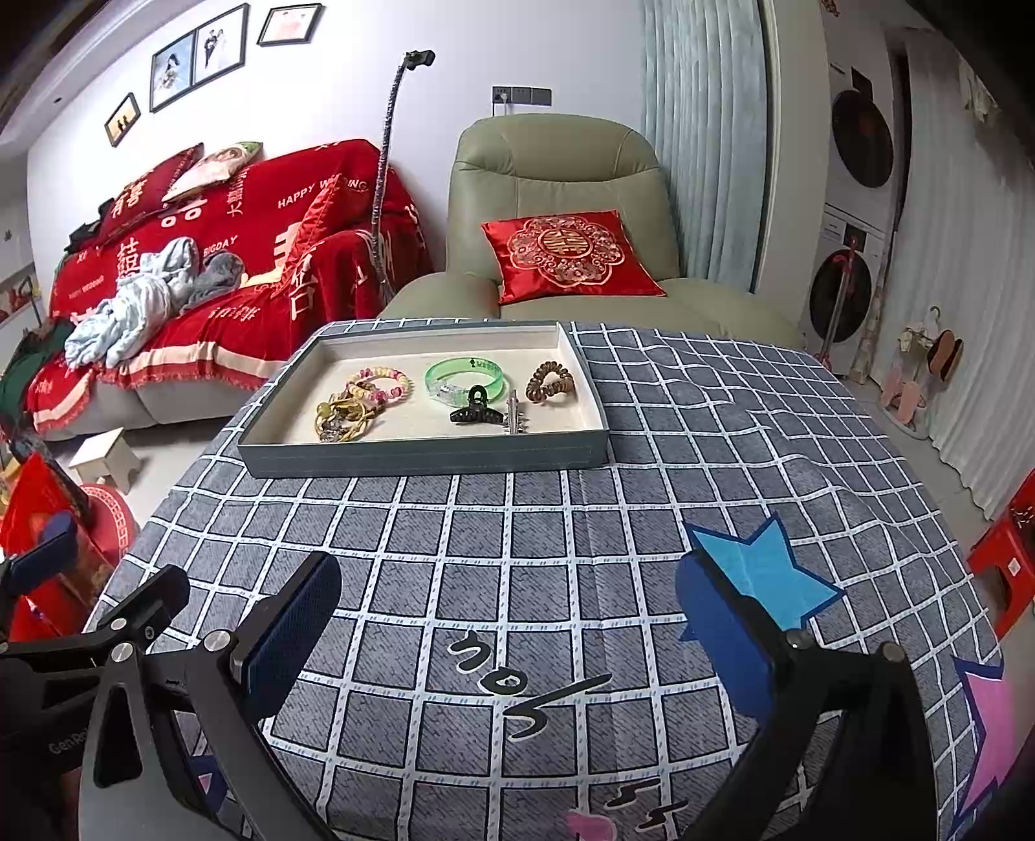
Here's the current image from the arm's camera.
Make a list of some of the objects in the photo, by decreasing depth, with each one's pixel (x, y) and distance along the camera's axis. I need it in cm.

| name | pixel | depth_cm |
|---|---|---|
| red cushion | [257, 215] | 118.0 |
| green leather armchair | [506, 167] | 106.9 |
| red cushion | [587, 252] | 92.2 |
| red cushion | [337, 204] | 90.8 |
| pink beaded bracelet | [358, 385] | 37.7 |
| green bracelet | [436, 385] | 35.6 |
| brown hair tie | [536, 392] | 35.5 |
| gold bracelet | [345, 420] | 33.8 |
| black hair claw clip | [477, 410] | 32.5 |
| silver hair clip | [514, 421] | 32.3 |
| grey shallow box | [416, 435] | 31.9 |

